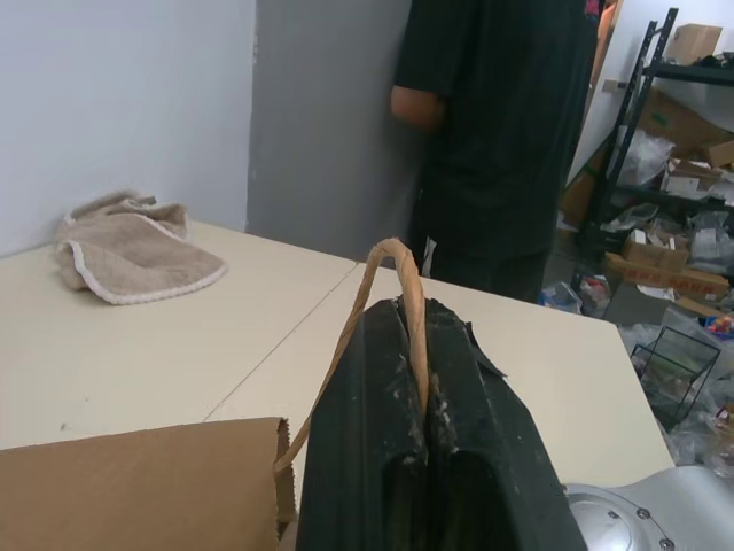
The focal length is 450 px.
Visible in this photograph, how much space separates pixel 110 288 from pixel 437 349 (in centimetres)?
54.7

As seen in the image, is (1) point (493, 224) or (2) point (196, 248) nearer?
(2) point (196, 248)

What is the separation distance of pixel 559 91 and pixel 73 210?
847mm

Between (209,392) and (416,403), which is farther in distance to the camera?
(209,392)

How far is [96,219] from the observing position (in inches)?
24.41

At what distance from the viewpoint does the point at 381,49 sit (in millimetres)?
894

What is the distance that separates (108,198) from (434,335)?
30.05 inches

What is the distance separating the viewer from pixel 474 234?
3.021ft

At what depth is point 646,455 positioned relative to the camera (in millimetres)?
404

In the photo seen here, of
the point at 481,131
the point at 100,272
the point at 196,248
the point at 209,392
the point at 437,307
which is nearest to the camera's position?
the point at 437,307

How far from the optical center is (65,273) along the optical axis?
21.35 inches

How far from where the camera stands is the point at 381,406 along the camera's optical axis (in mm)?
61

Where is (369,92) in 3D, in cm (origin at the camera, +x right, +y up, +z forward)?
(0.6, 38.1, 92.7)

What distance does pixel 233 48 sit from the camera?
884 millimetres

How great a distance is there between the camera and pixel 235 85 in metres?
0.928

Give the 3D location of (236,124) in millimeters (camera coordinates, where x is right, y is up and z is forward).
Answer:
(-278, 331, 973)

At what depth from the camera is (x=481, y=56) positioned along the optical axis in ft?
2.688

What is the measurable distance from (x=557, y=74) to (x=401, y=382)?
0.940 metres

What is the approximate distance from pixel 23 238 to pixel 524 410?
73.0cm

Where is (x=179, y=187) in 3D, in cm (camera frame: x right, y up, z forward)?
(-35.6, 17.4, 86.5)

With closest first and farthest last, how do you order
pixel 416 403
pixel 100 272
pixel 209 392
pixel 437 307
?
pixel 416 403, pixel 437 307, pixel 209 392, pixel 100 272

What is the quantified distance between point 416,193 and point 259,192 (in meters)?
0.381
